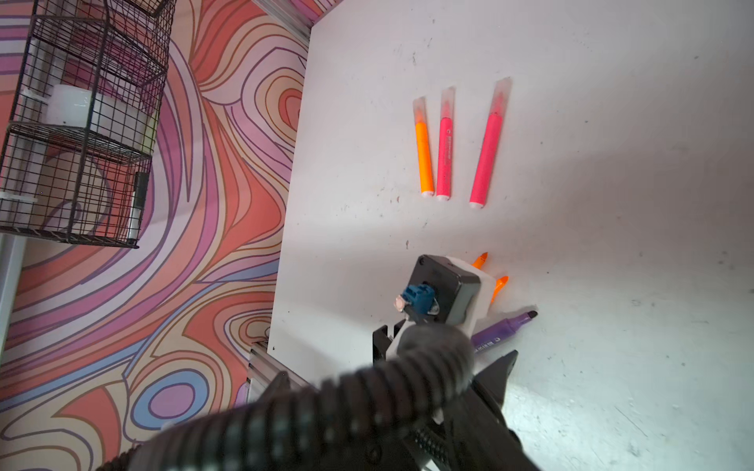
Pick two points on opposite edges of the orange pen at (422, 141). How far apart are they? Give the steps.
Physical size ≈ 14.3 cm
Opposite edges: (418, 98), (428, 197)
Size in the image = √((428 − 418)² + (197 − 98)²) = 100 px
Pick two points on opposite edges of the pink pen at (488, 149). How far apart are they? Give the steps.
Physical size ≈ 14.4 cm
Opposite edges: (476, 208), (504, 78)
Size in the image = √((504 − 476)² + (208 − 78)²) = 133 px
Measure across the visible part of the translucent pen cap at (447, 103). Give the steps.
Physical size ≈ 4.0 cm
Opposite edges: (447, 117), (448, 87)
Size in the image = √((448 − 447)² + (117 − 87)²) = 30 px
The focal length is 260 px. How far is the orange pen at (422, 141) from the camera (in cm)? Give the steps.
Depth = focal length × physical size / size in the image = 260 × 14.3 / 100 = 37.2 cm
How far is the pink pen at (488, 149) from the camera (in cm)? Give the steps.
Depth = focal length × physical size / size in the image = 260 × 14.4 / 133 = 28.2 cm
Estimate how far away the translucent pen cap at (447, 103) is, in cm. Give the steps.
Depth = focal length × physical size / size in the image = 260 × 4.0 / 30 = 34.7 cm
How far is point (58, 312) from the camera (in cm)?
39.6
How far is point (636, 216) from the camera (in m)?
0.21
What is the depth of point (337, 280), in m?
0.44
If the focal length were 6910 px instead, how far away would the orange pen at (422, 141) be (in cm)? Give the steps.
Depth = focal length × physical size / size in the image = 6910 × 14.3 / 100 = 988.1 cm
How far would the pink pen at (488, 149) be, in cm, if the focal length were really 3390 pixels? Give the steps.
Depth = focal length × physical size / size in the image = 3390 × 14.4 / 133 = 367.0 cm
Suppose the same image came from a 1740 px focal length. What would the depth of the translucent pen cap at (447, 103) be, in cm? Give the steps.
Depth = focal length × physical size / size in the image = 1740 × 4.0 / 30 = 232.0 cm
